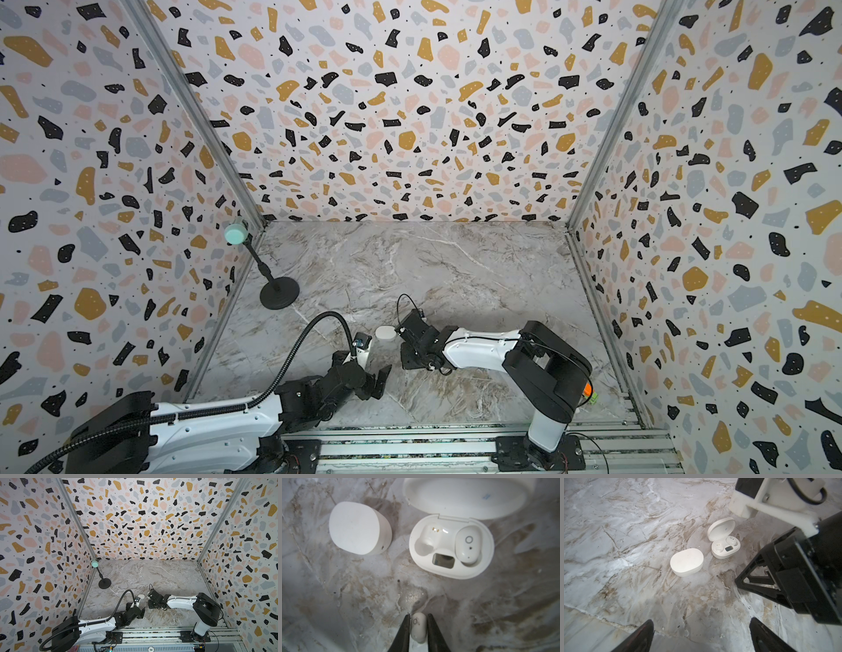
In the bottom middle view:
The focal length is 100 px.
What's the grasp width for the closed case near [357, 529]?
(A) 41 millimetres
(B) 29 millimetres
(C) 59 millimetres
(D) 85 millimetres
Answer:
(A)
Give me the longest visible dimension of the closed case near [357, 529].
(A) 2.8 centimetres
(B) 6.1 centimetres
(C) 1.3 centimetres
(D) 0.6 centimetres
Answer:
(B)
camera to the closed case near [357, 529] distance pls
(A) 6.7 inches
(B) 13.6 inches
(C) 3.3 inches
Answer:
(C)
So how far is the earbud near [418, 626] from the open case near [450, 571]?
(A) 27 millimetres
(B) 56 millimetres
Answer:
(B)
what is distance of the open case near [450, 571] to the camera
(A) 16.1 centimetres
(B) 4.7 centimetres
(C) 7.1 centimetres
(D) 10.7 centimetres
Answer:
(C)
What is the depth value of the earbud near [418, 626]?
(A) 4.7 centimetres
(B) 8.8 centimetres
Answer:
(B)
